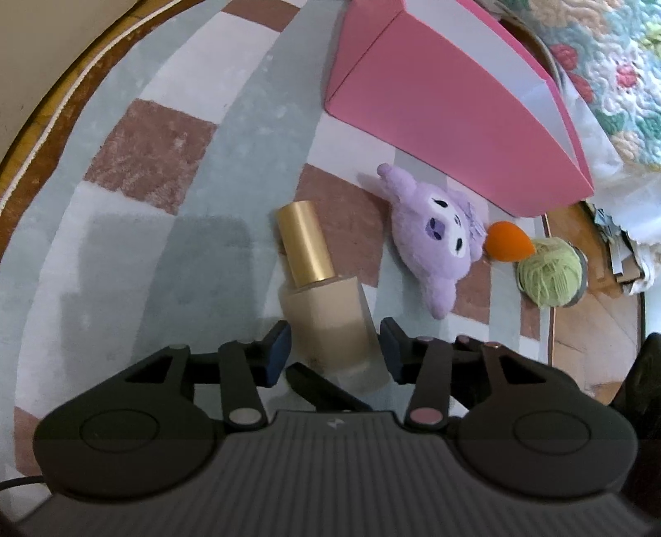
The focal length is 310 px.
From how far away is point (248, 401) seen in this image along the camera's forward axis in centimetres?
6.6

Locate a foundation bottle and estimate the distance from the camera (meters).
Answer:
[326,326], 0.138 meters

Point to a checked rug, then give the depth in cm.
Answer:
(157, 149), 15.2 cm

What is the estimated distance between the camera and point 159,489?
0.04m

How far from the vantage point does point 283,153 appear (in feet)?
0.63

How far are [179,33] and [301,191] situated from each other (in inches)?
6.73

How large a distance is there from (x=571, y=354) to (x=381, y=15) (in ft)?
1.63

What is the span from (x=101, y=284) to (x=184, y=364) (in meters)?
0.08

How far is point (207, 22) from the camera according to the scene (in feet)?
0.62

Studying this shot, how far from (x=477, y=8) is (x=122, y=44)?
0.36 metres

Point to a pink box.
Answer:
(454, 116)

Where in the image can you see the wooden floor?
[594,355]

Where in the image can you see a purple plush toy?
(437, 240)

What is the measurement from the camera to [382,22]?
14.9 cm

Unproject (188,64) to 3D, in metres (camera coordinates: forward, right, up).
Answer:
(0.174, -0.104, 0.137)

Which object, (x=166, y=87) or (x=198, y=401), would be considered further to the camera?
(x=166, y=87)

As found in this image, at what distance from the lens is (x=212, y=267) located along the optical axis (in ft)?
0.50

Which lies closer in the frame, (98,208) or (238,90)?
(98,208)

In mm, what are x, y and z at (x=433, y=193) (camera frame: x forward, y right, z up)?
(201, 69, 42)

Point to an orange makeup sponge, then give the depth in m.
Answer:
[507, 244], 0.246 m

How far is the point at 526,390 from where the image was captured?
0.06m

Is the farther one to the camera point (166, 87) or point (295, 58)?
point (295, 58)

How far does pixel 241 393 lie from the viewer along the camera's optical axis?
0.07 m
